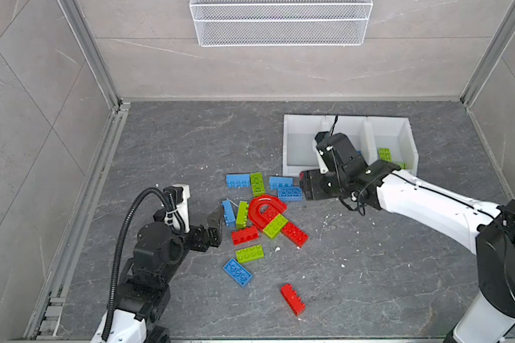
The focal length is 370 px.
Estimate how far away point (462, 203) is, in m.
0.53
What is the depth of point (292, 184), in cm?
99.5
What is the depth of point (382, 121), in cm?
107.8
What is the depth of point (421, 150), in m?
1.11
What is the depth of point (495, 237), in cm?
45.9
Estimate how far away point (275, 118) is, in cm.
118.3
